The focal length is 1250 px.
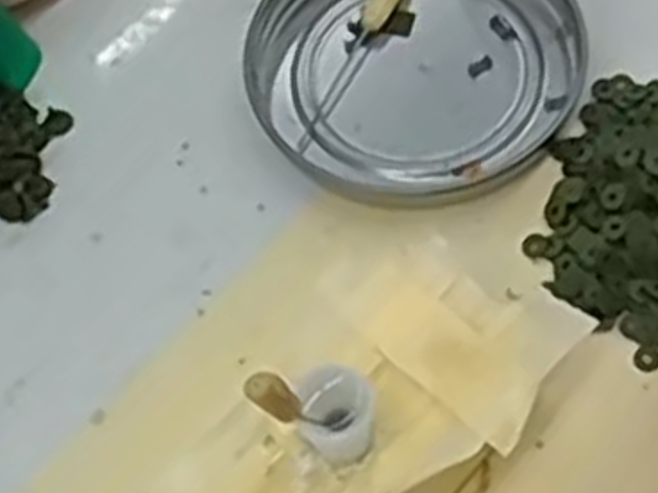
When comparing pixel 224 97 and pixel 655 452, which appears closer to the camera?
pixel 655 452

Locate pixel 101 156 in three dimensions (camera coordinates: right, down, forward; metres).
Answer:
(-0.054, -0.021, 0.308)

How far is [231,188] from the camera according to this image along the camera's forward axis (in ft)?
0.98

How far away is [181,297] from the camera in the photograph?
0.29 metres

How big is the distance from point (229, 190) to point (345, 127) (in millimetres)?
31

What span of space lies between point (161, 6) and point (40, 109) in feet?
0.13

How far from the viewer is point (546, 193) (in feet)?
0.94

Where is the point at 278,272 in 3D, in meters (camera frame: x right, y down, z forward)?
(-0.011, 0.006, 0.285)

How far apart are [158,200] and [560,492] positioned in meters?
0.12

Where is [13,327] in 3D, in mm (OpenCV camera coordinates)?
(-70, 18, 289)

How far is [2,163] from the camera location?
0.30 metres

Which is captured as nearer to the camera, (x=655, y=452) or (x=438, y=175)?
(x=655, y=452)

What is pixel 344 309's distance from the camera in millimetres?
241

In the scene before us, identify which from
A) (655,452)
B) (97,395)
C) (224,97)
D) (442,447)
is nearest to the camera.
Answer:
(442,447)

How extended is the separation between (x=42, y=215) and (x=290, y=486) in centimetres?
10.9

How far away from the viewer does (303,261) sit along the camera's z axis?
0.937 ft

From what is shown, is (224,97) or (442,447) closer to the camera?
(442,447)

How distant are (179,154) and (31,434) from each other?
7.5cm

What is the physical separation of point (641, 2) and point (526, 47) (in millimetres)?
32

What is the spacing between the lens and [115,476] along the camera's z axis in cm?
26.7

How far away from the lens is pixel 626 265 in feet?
0.88

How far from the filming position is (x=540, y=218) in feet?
0.92

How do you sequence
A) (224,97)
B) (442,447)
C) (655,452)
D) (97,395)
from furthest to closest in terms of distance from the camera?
(224,97)
(97,395)
(655,452)
(442,447)
